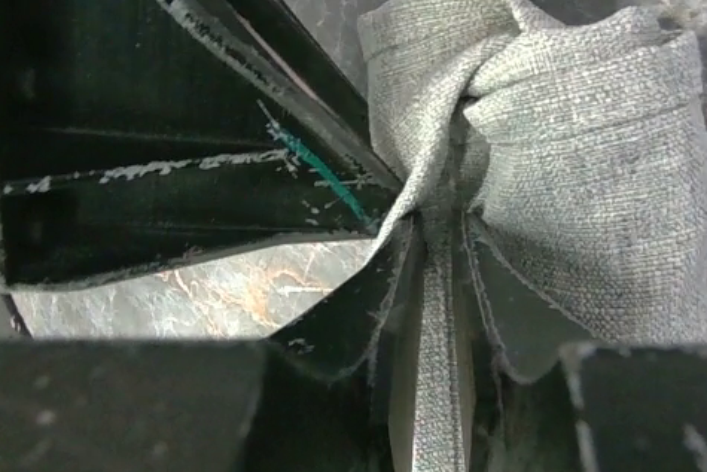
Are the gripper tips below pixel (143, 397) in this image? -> No.
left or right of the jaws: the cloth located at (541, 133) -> Right.
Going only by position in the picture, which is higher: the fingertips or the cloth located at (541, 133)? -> The cloth located at (541, 133).
